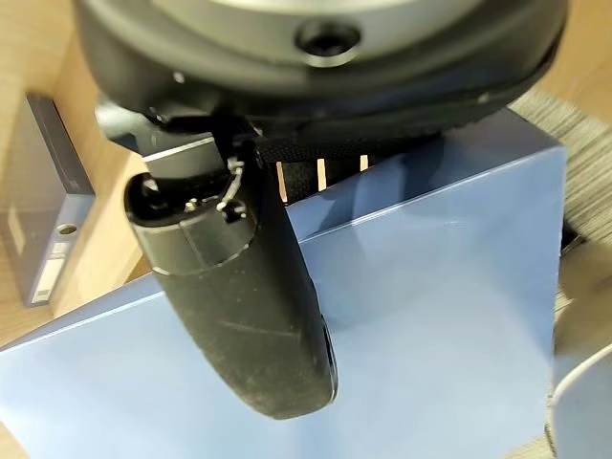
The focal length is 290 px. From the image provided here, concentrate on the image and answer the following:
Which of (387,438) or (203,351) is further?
(387,438)

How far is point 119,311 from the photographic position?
0.377 ft

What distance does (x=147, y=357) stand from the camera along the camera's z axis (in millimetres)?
126

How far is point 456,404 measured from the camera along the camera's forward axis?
0.159 m

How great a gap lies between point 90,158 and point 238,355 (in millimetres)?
459

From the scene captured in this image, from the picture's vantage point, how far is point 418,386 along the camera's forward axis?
0.147m

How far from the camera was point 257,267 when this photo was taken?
0.063 m

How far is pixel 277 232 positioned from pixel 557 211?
9.2 centimetres

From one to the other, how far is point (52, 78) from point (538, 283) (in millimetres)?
615

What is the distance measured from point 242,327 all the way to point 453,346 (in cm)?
10.7

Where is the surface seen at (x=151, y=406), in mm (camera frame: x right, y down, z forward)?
(-79, 86, 147)

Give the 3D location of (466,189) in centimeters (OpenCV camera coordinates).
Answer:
(5.1, -1.5, 9.2)

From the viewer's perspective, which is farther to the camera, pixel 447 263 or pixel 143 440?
pixel 143 440

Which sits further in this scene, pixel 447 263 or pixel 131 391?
pixel 131 391

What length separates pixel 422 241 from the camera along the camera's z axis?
0.322ft

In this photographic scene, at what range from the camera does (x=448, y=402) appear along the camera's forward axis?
0.157 meters

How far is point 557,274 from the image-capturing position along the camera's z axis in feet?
0.343
